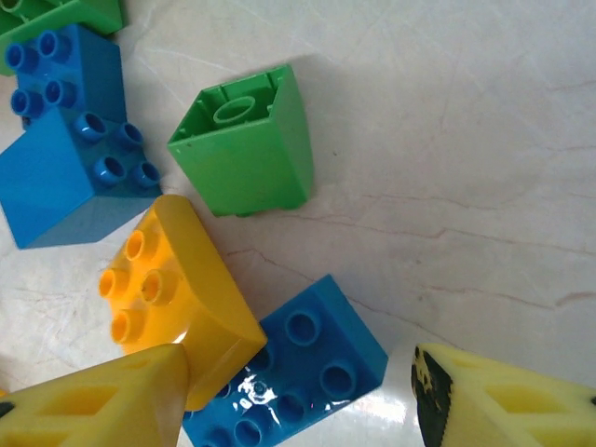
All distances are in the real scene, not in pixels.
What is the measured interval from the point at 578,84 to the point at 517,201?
33 millimetres

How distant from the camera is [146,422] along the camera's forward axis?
7.0cm

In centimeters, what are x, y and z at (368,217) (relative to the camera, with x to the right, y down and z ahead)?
(2.3, -0.2, 11.3)

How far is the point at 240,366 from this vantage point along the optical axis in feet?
0.316

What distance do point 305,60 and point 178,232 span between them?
0.223ft

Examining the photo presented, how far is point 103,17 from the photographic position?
0.128 meters

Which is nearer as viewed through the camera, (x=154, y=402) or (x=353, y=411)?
(x=154, y=402)

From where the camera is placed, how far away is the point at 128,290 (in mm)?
109

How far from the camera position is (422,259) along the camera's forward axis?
108 mm

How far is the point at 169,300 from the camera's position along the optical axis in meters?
0.097

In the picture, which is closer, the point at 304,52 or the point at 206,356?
the point at 206,356

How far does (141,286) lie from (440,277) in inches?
3.31

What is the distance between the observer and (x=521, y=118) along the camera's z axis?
98 millimetres

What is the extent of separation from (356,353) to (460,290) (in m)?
0.036

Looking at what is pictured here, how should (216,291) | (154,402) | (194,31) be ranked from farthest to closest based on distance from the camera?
(194,31) > (216,291) > (154,402)

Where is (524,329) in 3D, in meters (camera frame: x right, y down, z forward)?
(0.064, 0.029, 0.100)

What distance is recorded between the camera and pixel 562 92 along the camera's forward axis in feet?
0.311

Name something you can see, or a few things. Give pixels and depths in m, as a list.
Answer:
- blue brick (317,345): 0.099 m
- orange brick (177,279): 0.097 m
